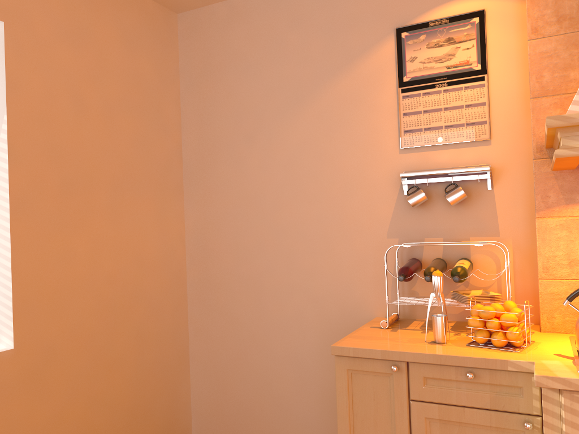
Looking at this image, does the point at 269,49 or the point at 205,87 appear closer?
the point at 269,49

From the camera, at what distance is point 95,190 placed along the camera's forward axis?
2486 mm

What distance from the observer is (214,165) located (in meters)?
3.00

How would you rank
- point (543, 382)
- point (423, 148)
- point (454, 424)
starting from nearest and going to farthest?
point (543, 382)
point (454, 424)
point (423, 148)

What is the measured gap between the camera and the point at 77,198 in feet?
7.83

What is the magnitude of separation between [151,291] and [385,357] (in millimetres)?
1459

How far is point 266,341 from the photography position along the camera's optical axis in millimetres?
2843

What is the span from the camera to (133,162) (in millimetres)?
2727

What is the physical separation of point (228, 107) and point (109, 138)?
721mm

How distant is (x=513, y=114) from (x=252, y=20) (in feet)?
5.00

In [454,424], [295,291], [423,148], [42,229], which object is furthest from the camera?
[295,291]

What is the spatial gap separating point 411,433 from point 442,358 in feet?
1.06

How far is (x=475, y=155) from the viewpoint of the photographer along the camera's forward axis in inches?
92.0

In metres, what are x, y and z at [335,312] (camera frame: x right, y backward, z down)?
(0.24, -2.66, 0.51)

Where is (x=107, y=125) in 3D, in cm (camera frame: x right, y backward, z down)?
(-93, -257, -47)

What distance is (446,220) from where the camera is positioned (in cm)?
240

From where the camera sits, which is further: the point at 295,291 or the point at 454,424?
the point at 295,291

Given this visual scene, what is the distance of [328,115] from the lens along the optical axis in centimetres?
267

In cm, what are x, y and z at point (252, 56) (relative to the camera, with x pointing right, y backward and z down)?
(-21, -287, -92)

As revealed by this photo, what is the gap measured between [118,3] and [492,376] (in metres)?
2.52

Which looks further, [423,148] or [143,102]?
[143,102]

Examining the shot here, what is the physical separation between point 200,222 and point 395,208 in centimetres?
120

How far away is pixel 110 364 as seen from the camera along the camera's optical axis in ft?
8.29
